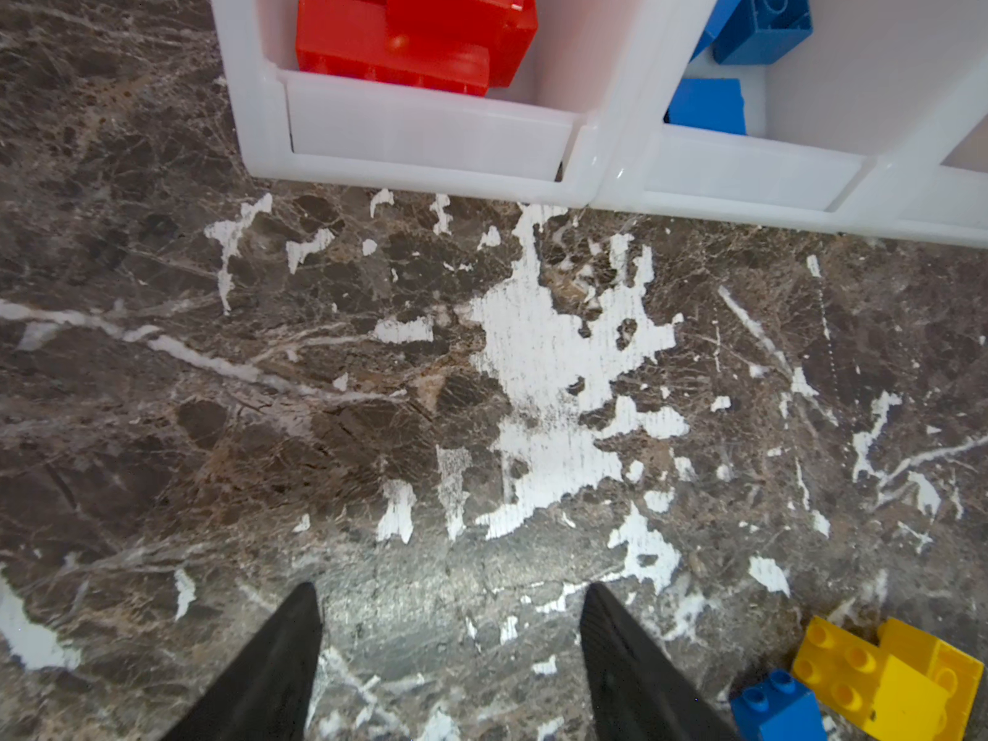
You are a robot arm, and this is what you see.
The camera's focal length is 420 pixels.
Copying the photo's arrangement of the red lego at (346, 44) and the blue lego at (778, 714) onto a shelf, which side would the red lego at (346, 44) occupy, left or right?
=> left
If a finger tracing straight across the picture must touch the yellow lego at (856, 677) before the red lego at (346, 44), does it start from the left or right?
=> right
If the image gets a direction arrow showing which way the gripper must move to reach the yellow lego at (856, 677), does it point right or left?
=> right
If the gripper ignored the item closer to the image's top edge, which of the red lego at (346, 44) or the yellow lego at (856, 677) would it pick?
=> the yellow lego
